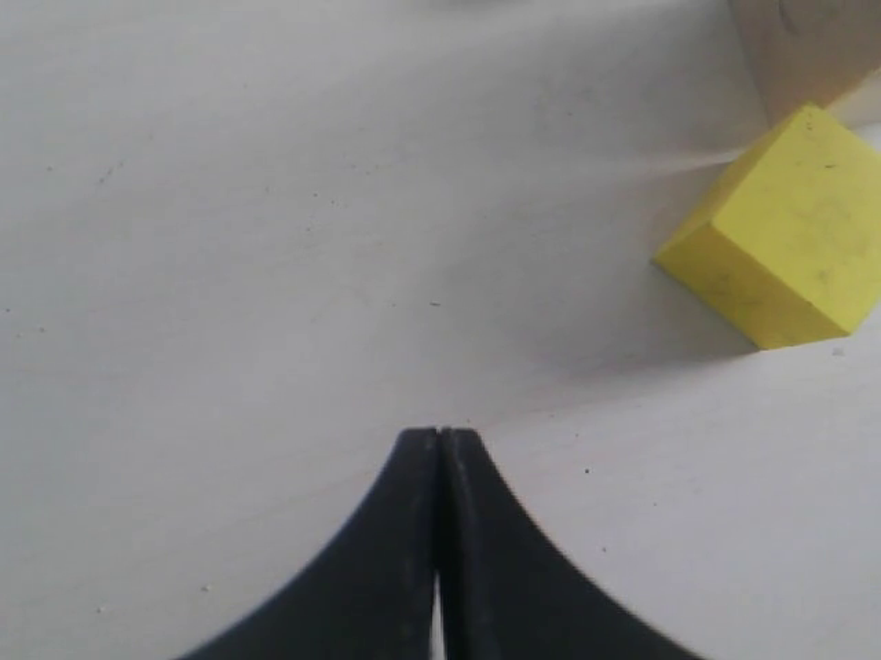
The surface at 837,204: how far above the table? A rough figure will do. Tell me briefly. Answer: Its height is 0.06 m.
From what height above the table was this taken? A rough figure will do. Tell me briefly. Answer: It's 0.29 m up.
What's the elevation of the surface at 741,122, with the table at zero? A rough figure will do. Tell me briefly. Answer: It's 0.00 m up.
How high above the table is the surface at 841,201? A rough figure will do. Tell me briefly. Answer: Its height is 0.06 m.
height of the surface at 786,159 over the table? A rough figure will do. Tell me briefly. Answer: It's 0.06 m up.
